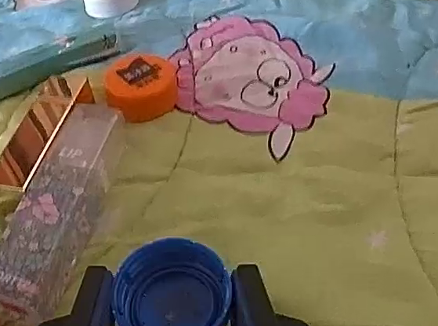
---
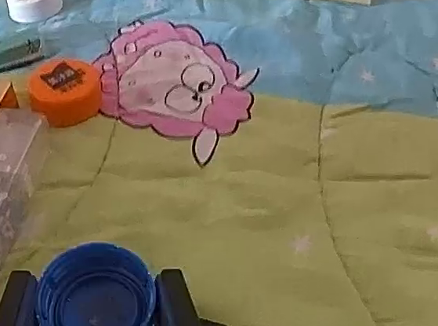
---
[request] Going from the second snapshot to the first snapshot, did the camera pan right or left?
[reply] left
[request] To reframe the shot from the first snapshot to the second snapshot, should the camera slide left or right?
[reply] right
